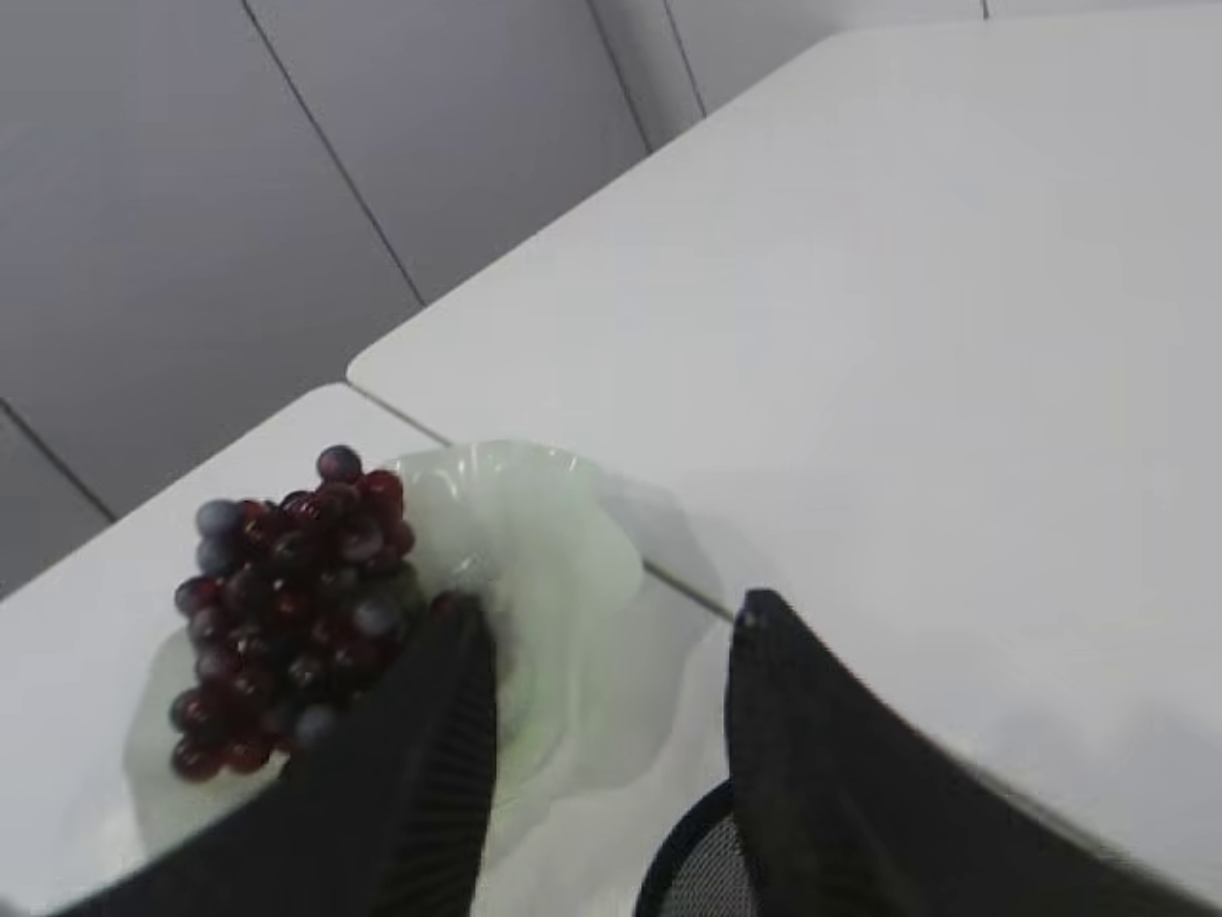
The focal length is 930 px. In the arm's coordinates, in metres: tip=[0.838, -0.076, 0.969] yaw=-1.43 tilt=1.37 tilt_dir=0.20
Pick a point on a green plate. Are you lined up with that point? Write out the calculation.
Green plate: pixel (554, 574)
Where the gripper would land if lowered vertically: below the image
Offset right in the image ≈ -0.080 m
Offset up in the image ≈ 0.210 m
Image right, in the arm's axes = (cos(yaw), sin(yaw)) = (cos(-1.43), sin(-1.43)) = (0.140, -0.990)
Image up, in the arm's axes = (-sin(yaw), cos(yaw)) = (0.990, 0.140)
Move = offset right * image right + offset up * image up = -0.080 * (0.140, -0.990) + 0.210 * (0.990, 0.140) = (0.197, 0.109) m
Target = tip + move = (0.838, -0.076) + (0.197, 0.109) = (1.035, 0.033) m
Distance to move = sqrt(0.197^2 + 0.109^2) = 0.225 m
Lined up (within 0.02 m)? 0.225 >= 0.02, so no
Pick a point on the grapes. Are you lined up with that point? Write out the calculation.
Grapes: pixel (287, 614)
Where the gripper would land if lowered vertically: below the image
Offset right in the image ≈ -0.169 m
Offset up in the image ≈ 0.168 m
Image right, in the arm's axes = (cos(yaw), sin(yaw)) = (cos(-1.43), sin(-1.43)) = (0.140, -0.990)
Image up, in the arm's axes = (-sin(yaw), cos(yaw)) = (0.990, 0.140)
Move = offset right * image right + offset up * image up = -0.169 * (0.140, -0.990) + 0.168 * (0.990, 0.140) = (0.143, 0.191) m
Target = tip + move = (0.838, -0.076) + (0.143, 0.191) = (0.981, 0.115) m
Distance to move = sqrt(0.143^2 + 0.191^2) = 0.239 m
Lined up (within 0.02 m)? 0.239 >= 0.02, so no
